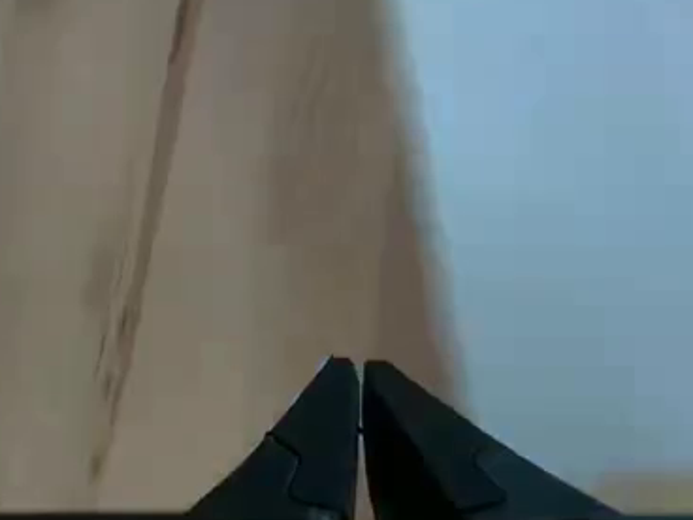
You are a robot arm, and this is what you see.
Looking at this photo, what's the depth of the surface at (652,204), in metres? 0.159 metres or so.
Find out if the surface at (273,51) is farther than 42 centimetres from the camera nope
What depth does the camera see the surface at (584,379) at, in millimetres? Its depth is about 157 millimetres.
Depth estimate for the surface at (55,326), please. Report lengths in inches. 8.6 inches, roughly.
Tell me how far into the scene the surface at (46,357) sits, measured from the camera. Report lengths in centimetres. The camera is 21.9 centimetres from the surface at (46,357).
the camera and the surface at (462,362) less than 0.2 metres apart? yep
